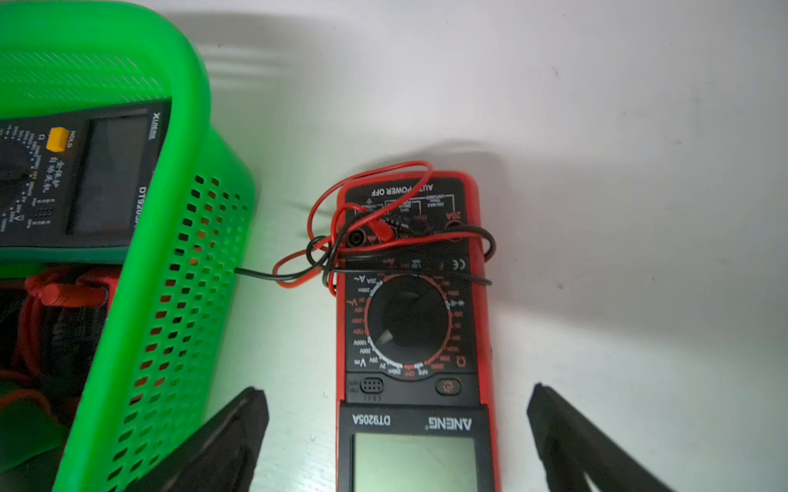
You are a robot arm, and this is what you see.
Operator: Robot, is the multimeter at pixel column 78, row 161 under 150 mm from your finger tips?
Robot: no
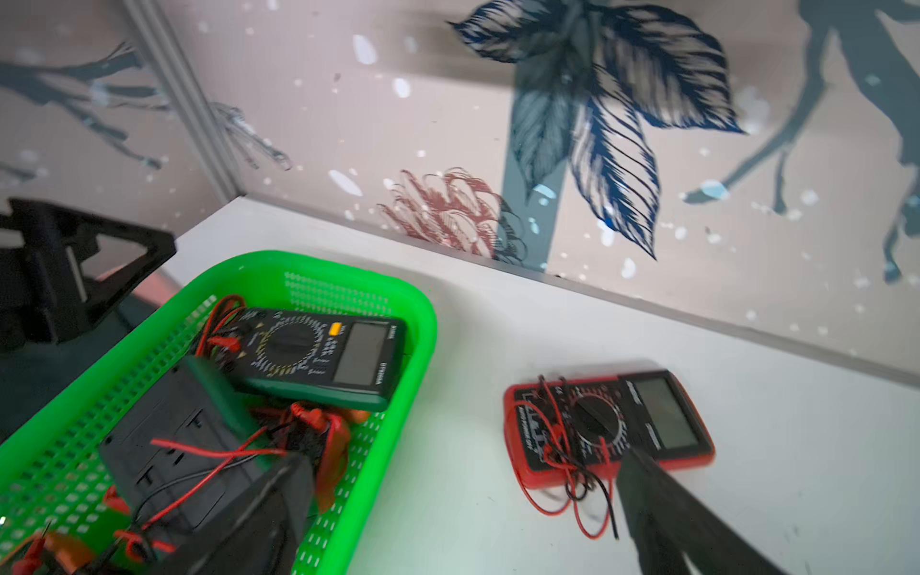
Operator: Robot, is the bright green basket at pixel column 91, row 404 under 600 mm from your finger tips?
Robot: yes
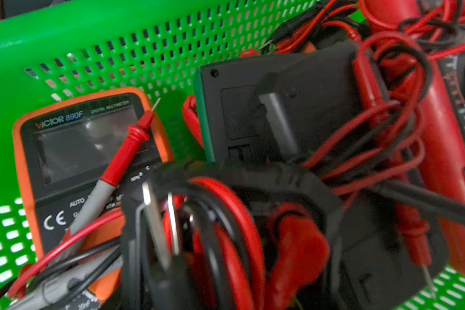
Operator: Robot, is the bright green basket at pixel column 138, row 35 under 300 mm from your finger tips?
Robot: yes
